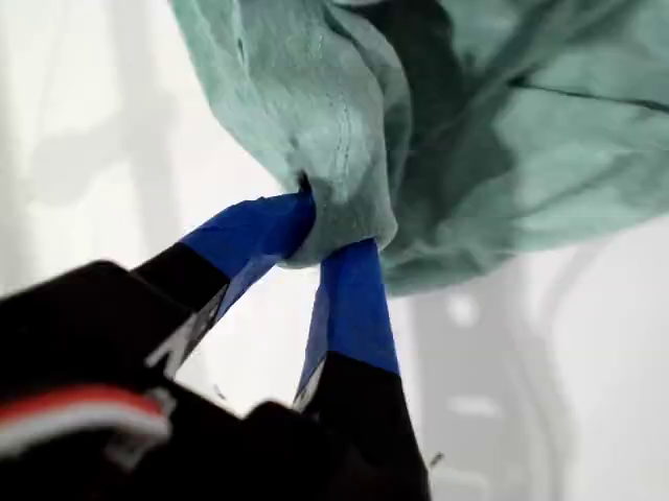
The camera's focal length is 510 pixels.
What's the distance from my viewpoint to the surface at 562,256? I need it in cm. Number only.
23.7
